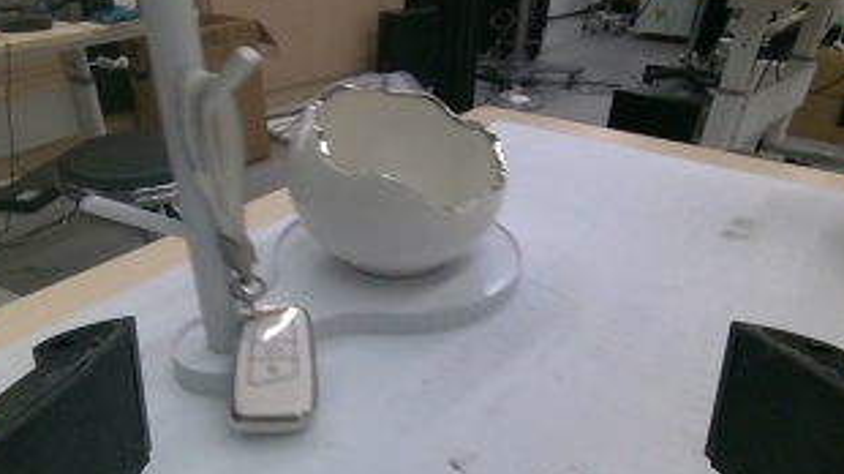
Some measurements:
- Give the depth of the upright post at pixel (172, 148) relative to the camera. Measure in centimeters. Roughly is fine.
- approx. 25 cm
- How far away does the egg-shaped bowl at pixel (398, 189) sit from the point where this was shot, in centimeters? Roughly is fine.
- approx. 31 cm
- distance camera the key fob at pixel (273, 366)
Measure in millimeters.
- approx. 292 mm
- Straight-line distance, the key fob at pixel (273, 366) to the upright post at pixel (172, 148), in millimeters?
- approx. 111 mm
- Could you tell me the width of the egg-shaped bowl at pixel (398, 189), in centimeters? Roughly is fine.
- approx. 13 cm
